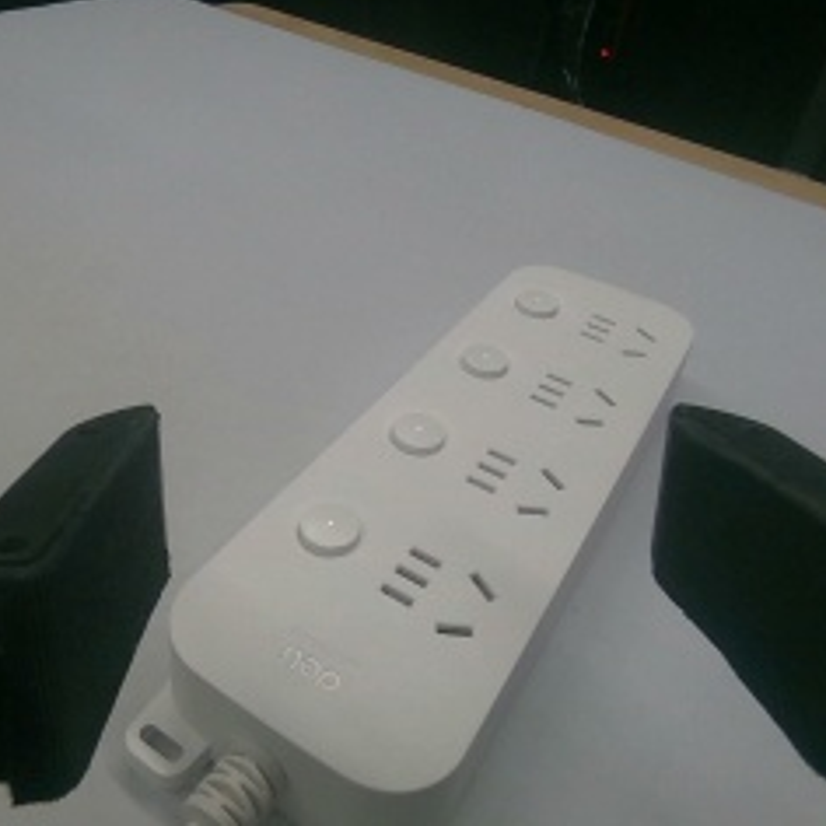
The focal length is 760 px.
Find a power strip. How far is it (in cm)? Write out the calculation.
Pixel: (446, 526)
Opposite edges: (309, 468), (552, 599)
Size in pixels = sqrt((552 - 309)^2 + (599 - 468)^2) = 276 px
Real size ≈ 6.5 cm
Distance = focal length * real size / size in pixels = 760 * 6.5 / 276 = 17.9 cm
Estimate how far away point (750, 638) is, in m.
0.085
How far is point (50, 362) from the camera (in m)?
0.271
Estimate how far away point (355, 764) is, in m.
0.136
